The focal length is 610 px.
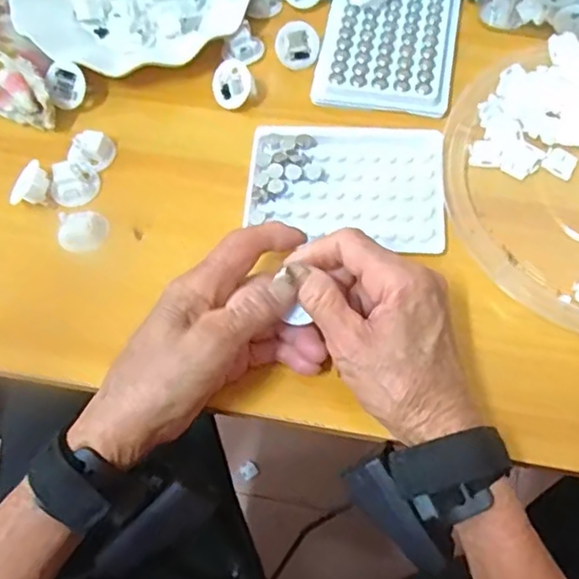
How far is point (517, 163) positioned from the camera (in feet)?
1.308

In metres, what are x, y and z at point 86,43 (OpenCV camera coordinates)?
(-0.149, -0.182, 0.468)

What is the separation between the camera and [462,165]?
1.304ft

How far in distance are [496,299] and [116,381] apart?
0.735 feet

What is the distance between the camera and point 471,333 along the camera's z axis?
1.179ft

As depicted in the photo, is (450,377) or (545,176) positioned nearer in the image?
(450,377)

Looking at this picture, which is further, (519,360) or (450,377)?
(519,360)

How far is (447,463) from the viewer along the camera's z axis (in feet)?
0.892

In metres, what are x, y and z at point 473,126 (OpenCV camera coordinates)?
(0.125, -0.110, 0.408)

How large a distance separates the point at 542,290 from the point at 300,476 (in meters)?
0.464

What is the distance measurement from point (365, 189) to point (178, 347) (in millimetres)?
176

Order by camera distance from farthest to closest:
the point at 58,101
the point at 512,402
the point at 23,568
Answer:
1. the point at 58,101
2. the point at 512,402
3. the point at 23,568

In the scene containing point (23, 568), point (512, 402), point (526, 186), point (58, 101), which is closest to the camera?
point (23, 568)

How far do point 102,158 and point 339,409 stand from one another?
239mm

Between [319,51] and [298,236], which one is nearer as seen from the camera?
[298,236]

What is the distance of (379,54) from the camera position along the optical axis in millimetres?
433

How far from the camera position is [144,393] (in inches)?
11.61

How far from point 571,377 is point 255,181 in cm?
23.2

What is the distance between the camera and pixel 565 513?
1.650ft

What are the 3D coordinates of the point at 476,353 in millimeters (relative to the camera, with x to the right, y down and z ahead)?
(111, 38, 354)

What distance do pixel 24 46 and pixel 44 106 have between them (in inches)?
1.73

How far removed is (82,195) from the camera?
1.380ft

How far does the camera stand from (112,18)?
18.42 inches
